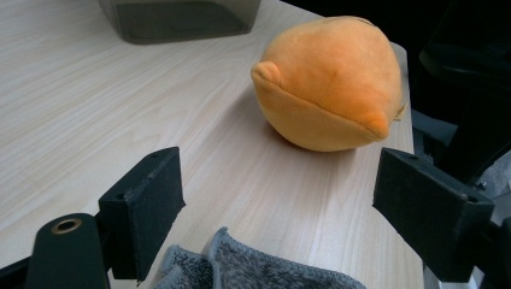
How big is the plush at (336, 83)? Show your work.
True size ~ 12.1 cm
Edges: (260, 103), (399, 67)
Size in the image = sqrt((399 - 260)**2 + (103 - 67)**2) = 144 px
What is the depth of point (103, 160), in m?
0.201
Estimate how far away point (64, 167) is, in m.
0.191
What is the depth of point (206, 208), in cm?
19.2
